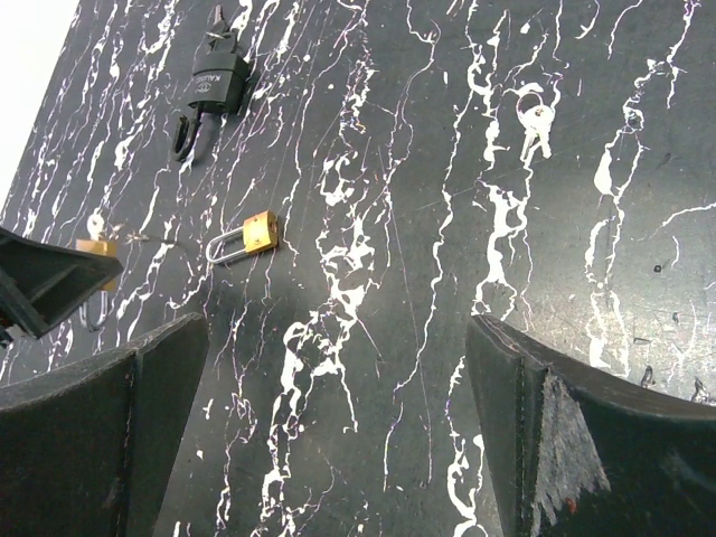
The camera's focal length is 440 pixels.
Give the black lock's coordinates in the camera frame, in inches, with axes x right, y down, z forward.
[-5.1, -7.3, 16.1]

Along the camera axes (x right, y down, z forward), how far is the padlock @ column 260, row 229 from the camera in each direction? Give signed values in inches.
[-3.1, -1.3, 13.8]

